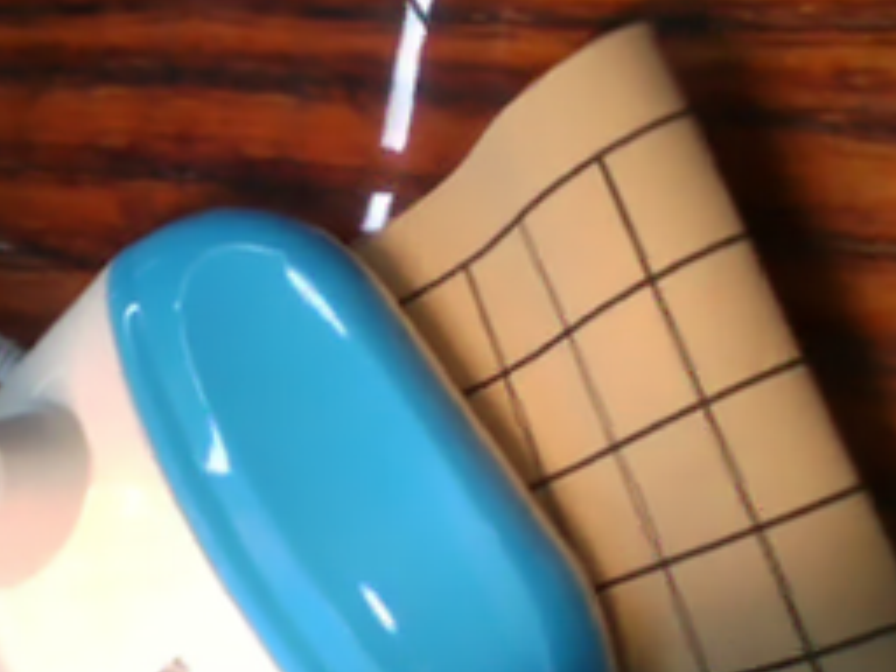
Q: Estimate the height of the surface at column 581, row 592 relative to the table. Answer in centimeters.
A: It's 1.7 cm up.
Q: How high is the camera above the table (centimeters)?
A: It's 28.4 cm up.
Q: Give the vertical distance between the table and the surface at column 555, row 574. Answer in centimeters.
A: It's 2.0 cm up.
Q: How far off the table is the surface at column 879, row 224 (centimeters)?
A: Its height is 0.0 cm.
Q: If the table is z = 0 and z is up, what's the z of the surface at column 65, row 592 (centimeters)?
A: Its height is 3.8 cm.
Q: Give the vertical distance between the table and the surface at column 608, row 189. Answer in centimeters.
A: Its height is 3.1 cm.
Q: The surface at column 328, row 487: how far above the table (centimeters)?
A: Its height is 3.1 cm.
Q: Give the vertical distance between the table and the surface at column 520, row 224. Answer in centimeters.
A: Its height is 2.1 cm.
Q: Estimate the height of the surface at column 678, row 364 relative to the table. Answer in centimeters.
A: It's 2.7 cm up.
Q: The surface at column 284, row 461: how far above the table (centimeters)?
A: Its height is 3.2 cm.
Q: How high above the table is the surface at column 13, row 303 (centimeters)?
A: Its height is 0.0 cm.
